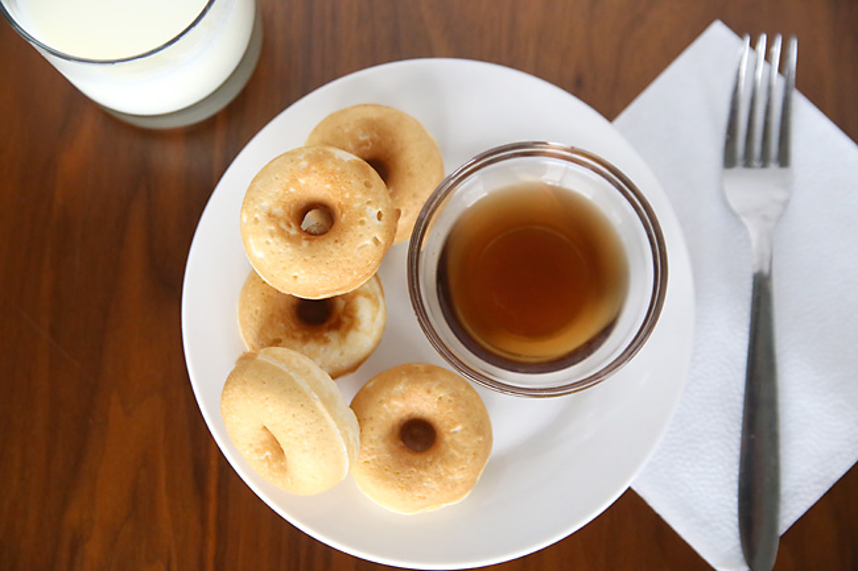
**Determine the physical width of the glazed mini donut at (317, 222). (in cm) Answer in JSON.**
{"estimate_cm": 5.1}

**How wide is the clear glass bowl where the fingers would close on it? (in cm) Answer in JSON.**
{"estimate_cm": 9.2}

**how wide the fork tine at (735, 108) is? (in cm) Answer in JSON.**
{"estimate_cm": 0.4}

**What width must the gripper clear to close on the glass bowl rim? (in cm) Answer in JSON.**
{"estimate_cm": 9.1}

**how long the fork tine at (735, 108) in real life
(in cm) Answer in JSON.**
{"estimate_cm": 5.1}

**Guess how far the clear glass bowl is from the lens. (in cm) Answer in JSON.**
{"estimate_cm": 39.6}

